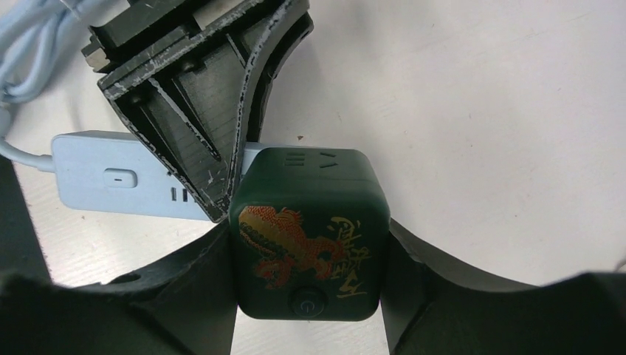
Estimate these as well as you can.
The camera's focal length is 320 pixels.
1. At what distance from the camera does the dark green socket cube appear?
103 millimeters from the camera.
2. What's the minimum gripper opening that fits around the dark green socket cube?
I'd put it at 52 millimeters.
